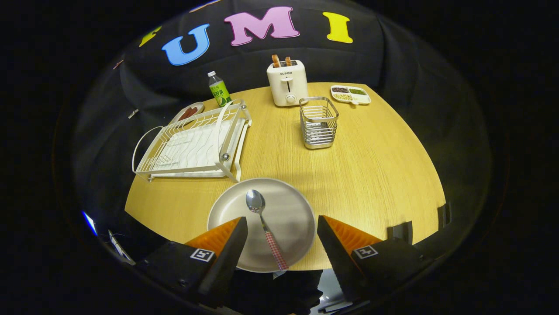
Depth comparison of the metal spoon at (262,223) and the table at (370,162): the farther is the table.
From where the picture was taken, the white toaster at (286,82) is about 37 centimeters away.
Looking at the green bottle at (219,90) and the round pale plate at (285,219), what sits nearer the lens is the round pale plate.
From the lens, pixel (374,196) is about 24 centimeters away.
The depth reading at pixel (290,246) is 20 centimeters.
